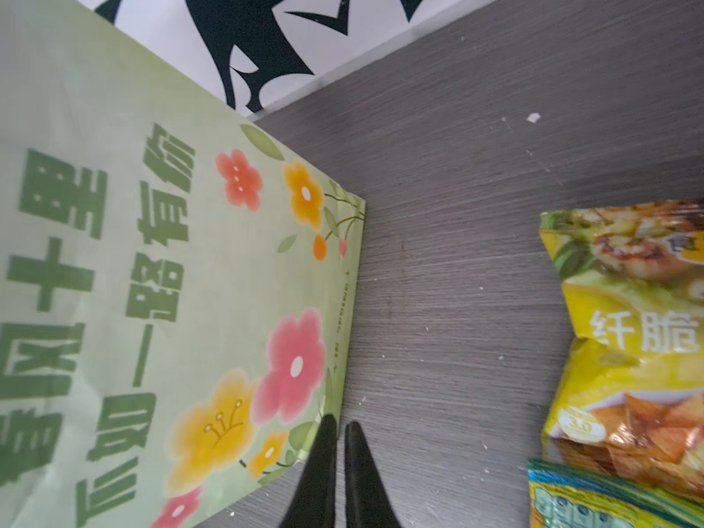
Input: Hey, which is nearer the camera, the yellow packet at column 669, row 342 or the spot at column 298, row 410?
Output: the yellow packet at column 669, row 342
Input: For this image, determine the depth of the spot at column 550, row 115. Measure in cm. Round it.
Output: 22 centimeters
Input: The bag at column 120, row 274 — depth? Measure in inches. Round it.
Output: 4 inches
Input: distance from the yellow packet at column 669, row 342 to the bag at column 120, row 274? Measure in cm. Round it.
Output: 22 centimeters
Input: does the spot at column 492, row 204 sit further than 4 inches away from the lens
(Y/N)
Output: Y
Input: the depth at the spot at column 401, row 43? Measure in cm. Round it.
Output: 30 centimeters
